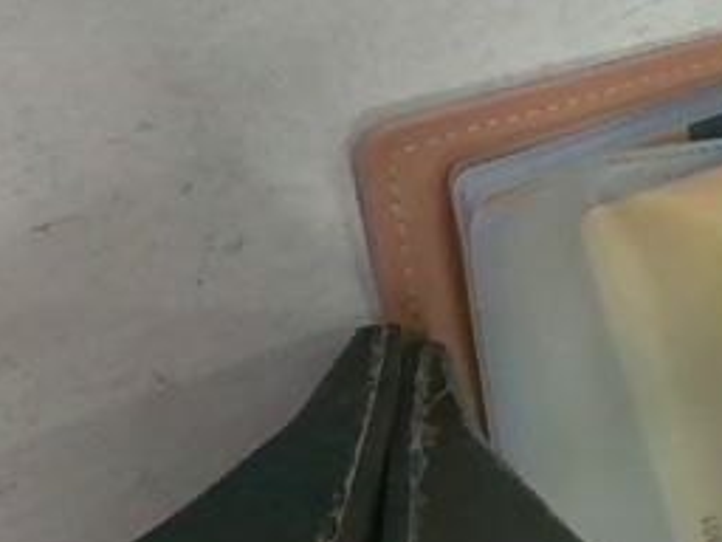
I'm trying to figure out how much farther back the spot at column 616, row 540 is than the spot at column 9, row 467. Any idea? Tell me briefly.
Around 2.6cm deeper.
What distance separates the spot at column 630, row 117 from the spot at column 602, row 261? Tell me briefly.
Somewhere around 2.0cm.
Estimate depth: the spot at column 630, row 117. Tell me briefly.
Estimated at 15.2cm.
